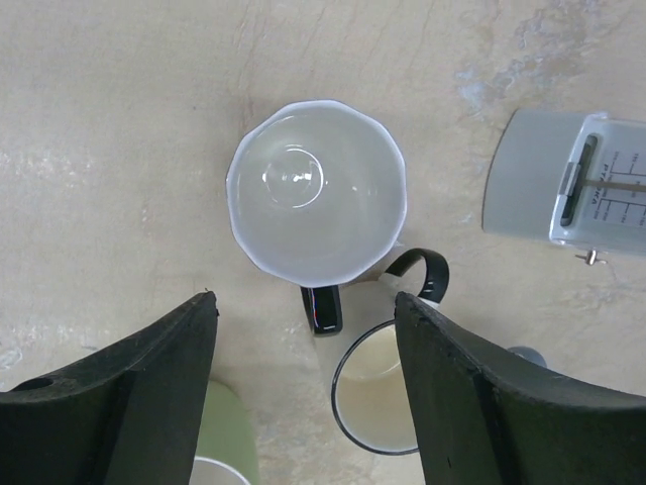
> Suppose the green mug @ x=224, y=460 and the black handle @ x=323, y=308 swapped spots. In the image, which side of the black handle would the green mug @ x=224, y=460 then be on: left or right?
Right
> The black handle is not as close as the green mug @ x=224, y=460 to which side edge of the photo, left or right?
Left
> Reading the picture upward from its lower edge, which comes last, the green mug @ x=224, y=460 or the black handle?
The black handle
